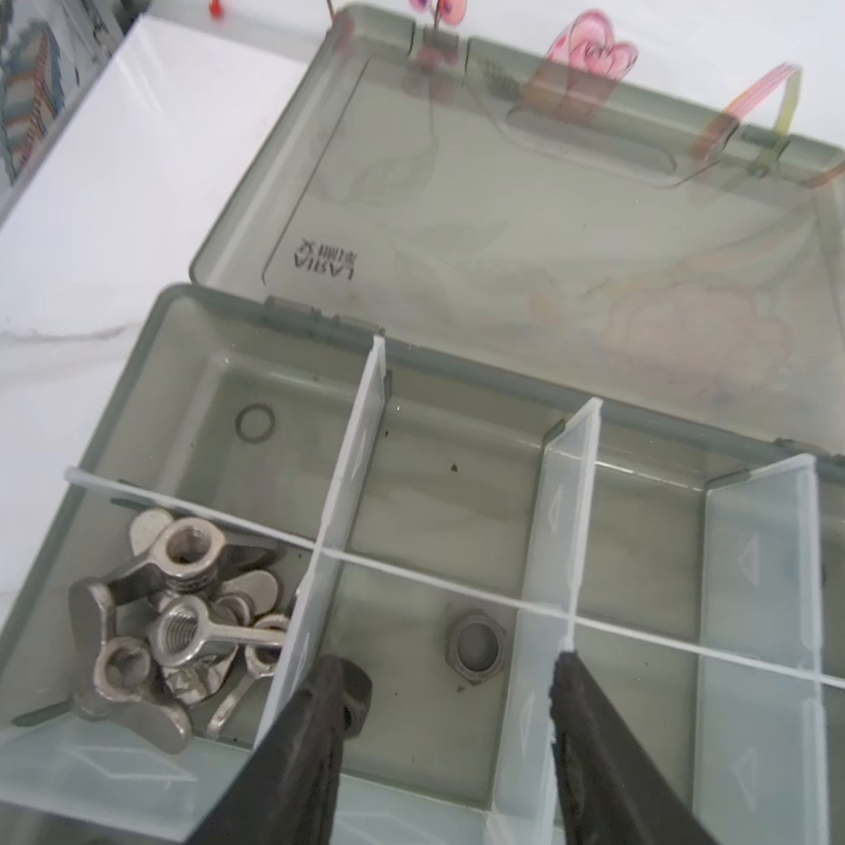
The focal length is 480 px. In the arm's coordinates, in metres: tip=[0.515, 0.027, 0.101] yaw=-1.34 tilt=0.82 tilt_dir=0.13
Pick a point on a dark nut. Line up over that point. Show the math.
Dark nut: pixel (362, 694)
Spot straight below the gripper: (419, 646)
Offset right in the picture ≈ -0.021 m
Offset up in the picture ≈ -0.015 m
Picture right, in the arm's axes = (cos(yaw), sin(yaw)) = (cos(-1.34), sin(-1.34)) = (0.229, -0.973)
Picture up, in the arm's axes = (-sin(yaw), cos(yaw)) = (0.973, 0.229)
Move = offset right * picture right + offset up * picture up = -0.021 * (0.229, -0.973) + (-0.015) * (0.973, 0.229) = (-0.019, 0.017) m
Goal = tip + move = (0.515, 0.027) + (-0.019, 0.017) = (0.496, 0.044) m
Length of the move = sqrt((-0.019)^2 + 0.017^2) = 0.025 m
Lined up before moving (within 0.02 m)? 0.025 >= 0.02, so no
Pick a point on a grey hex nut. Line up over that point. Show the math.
Grey hex nut: pixel (475, 651)
Spot straight below the gripper: (419, 646)
Offset right in the picture ≈ 0.021 m
Offset up in the picture ≈ -0.003 m
Picture right, in the arm's axes = (cos(yaw), sin(yaw)) = (cos(-1.34), sin(-1.34)) = (0.229, -0.973)
Picture up, in the arm's axes = (-sin(yaw), cos(yaw)) = (0.973, 0.229)
Move = offset right * picture right + offset up * picture up = 0.021 * (0.229, -0.973) + (-0.003) * (0.973, 0.229) = (0.002, -0.021) m
Goal = tip + move = (0.515, 0.027) + (0.002, -0.021) = (0.517, 0.006) m
Length of the move = sqrt(0.002^2 + (-0.021)^2) = 0.021 m
Lined up before moving (within 0.02 m)? 0.021 >= 0.02, so no
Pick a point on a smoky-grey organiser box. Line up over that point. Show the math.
Smoky-grey organiser box: pixel (128, 386)
Spot straight below the gripper: (419, 646)
Offset right in the picture ≈ -0.097 m
Offset up in the picture ≈ 0.074 m
Picture right, in the arm's axes = (cos(yaw), sin(yaw)) = (cos(-1.34), sin(-1.34)) = (0.229, -0.973)
Picture up, in the arm's axes = (-sin(yaw), cos(yaw)) = (0.973, 0.229)
Move = offset right * picture right + offset up * picture up = -0.097 * (0.229, -0.973) + 0.074 * (0.973, 0.229) = (0.050, 0.111) m
Goal = tip + move = (0.515, 0.027) + (0.050, 0.111) = (0.565, 0.138) m
Length of the move = sqrt(0.050^2 + 0.111^2) = 0.122 m
Lined up before moving (within 0.02 m)? 0.122 >= 0.02, so no
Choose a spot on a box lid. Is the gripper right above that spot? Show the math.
Box lid: pixel (571, 241)
Spot straight below the gripper: (419, 646)
Offset right in the picture ≈ 0.073 m
Offset up in the picture ≈ 0.173 m
Picture right, in the arm's axes = (cos(yaw), sin(yaw)) = (cos(-1.34), sin(-1.34)) = (0.229, -0.973)
Picture up, in the arm's axes = (-sin(yaw), cos(yaw)) = (0.973, 0.229)
Move = offset right * picture right + offset up * picture up = 0.073 * (0.229, -0.973) + 0.173 * (0.973, 0.229) = (0.185, -0.031) m
Goal = tip + move = (0.515, 0.027) + (0.185, -0.031) = (0.700, -0.004) m
Length of the move = sqrt(0.185^2 + (-0.031)^2) = 0.188 m
Lined up (within 0.02 m)? 0.188 >= 0.02, so no
